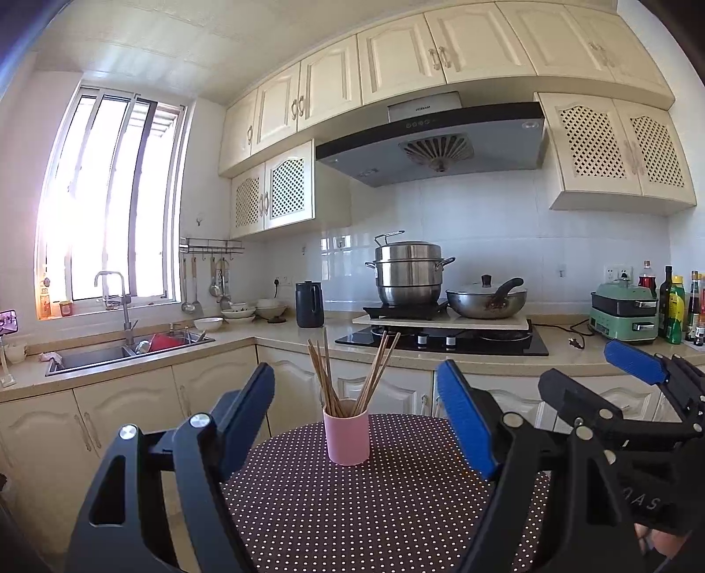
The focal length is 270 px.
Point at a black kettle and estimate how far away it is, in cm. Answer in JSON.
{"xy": [309, 304], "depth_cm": 131.1}
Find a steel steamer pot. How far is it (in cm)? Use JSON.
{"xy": [407, 275], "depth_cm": 98.4}
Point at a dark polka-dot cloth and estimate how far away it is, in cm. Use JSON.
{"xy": [352, 507], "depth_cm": 31.5}
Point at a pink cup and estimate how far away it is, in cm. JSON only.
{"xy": [346, 437], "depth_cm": 41.8}
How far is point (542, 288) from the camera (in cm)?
101.5
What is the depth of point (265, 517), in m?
0.285
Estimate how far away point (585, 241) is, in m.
0.878
